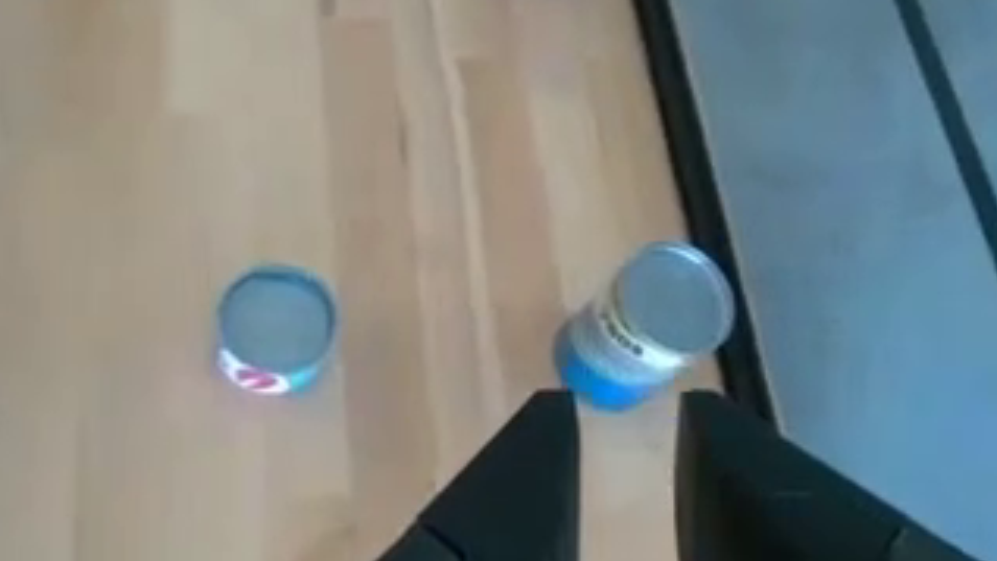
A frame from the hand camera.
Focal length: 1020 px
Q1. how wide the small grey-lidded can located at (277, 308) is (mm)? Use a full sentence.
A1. A gripper closing on the small grey-lidded can located at (277, 308) needs an opening of about 61 mm.

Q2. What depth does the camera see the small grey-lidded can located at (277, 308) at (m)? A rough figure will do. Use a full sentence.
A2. From where the picture was taken, the small grey-lidded can located at (277, 308) is about 0.55 m away.

